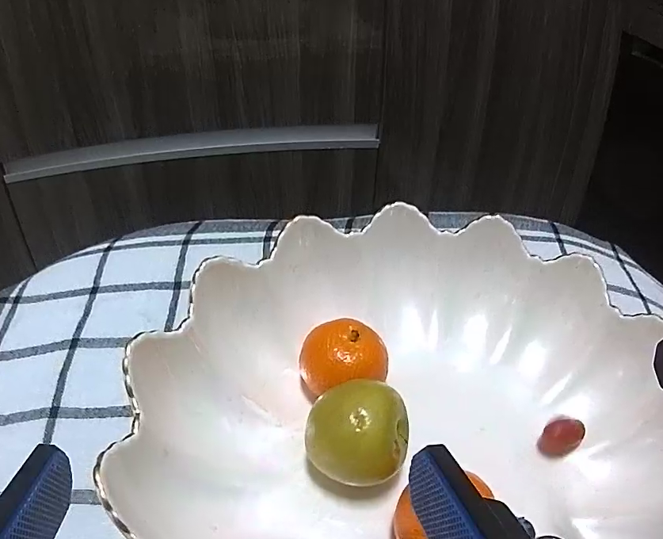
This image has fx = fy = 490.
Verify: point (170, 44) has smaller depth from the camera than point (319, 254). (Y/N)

N

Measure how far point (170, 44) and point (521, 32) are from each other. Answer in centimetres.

51.4 cm

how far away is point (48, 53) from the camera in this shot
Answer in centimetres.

53.7 cm

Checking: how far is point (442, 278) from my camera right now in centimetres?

29.2 cm

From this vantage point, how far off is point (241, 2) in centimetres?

56.5 cm

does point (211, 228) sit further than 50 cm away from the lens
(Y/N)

N

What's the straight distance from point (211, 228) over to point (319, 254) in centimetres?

14.0 cm

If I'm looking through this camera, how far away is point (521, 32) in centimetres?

64.9 cm

